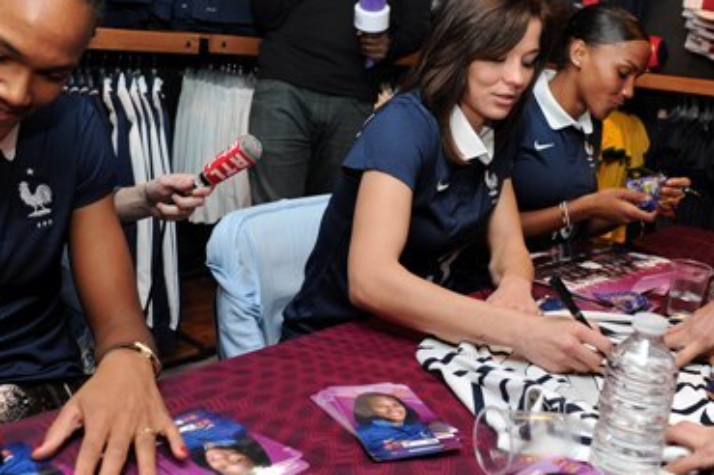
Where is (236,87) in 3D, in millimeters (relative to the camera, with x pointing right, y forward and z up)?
(-543, 3598, 674)

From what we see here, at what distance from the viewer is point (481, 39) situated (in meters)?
1.71

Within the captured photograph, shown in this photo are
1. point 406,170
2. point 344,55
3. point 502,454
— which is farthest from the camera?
point 344,55

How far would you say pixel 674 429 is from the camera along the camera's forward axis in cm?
104

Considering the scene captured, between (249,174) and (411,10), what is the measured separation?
38.9 inches

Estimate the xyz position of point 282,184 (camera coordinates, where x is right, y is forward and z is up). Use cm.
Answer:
(-30, 324, 21)

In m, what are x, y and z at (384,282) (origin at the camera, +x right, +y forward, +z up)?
(0.05, 1.43, -0.08)

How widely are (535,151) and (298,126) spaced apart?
115 centimetres

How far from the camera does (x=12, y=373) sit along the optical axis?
53.9 inches

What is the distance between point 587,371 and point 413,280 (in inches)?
12.9

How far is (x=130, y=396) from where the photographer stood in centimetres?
102

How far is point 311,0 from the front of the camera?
3235mm

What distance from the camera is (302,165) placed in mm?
3289

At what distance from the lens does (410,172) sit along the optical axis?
1.56 meters

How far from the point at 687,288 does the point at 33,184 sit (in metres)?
1.29

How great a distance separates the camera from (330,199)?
68.8 inches

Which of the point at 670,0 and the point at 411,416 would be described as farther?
the point at 670,0

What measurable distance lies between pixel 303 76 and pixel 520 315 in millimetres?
2114

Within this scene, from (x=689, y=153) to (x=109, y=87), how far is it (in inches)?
134

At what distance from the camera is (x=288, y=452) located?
3.19 ft

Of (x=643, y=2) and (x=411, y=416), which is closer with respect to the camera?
(x=411, y=416)

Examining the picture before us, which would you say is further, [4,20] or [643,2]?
[643,2]

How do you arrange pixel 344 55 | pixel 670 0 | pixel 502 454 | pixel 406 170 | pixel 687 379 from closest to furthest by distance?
pixel 502 454 → pixel 687 379 → pixel 406 170 → pixel 344 55 → pixel 670 0
